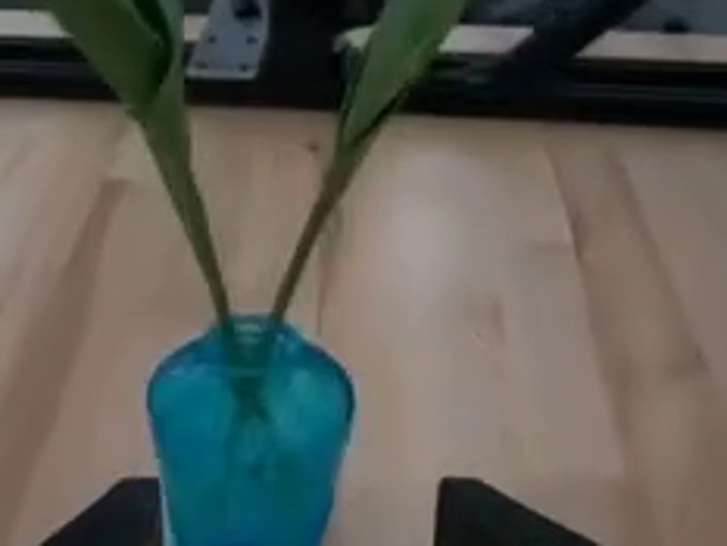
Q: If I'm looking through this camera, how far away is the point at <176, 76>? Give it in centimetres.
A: 23
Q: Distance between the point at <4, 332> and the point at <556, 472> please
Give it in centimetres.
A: 27
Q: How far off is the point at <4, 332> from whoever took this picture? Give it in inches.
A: 19
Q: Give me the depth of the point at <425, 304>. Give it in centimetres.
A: 53
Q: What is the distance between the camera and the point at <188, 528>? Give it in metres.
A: 0.34
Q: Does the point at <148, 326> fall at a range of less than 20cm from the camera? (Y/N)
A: N.
